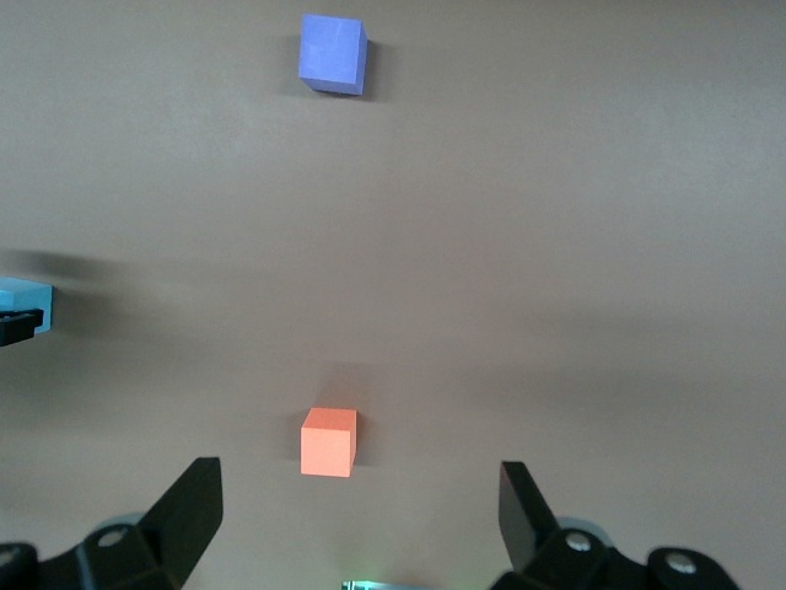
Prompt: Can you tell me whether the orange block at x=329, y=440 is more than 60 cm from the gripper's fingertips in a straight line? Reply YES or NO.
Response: NO

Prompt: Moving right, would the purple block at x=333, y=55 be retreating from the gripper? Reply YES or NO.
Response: NO

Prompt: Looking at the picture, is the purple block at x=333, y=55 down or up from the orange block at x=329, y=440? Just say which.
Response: up

